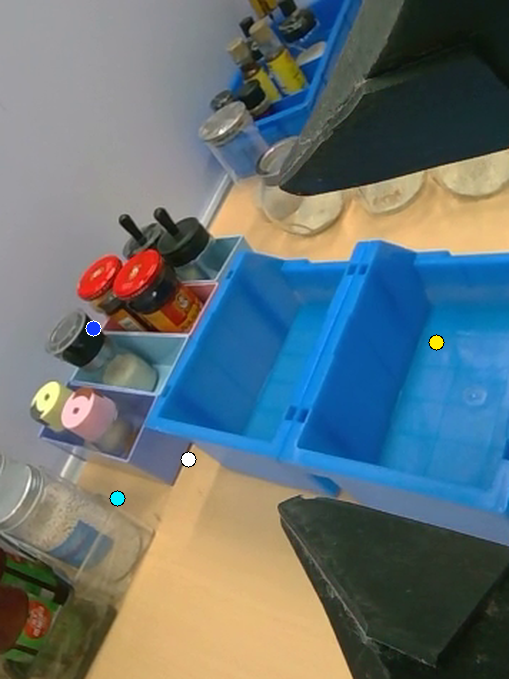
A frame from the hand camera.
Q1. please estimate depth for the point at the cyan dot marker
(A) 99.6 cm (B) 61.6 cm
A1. (B)

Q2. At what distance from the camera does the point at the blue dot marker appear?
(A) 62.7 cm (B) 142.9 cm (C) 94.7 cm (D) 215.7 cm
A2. (A)

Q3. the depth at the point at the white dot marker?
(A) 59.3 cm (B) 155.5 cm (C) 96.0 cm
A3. (A)

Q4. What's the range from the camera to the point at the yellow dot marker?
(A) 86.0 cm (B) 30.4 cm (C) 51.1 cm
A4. (C)

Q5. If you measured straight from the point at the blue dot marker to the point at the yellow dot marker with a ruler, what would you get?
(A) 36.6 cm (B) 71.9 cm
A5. (A)

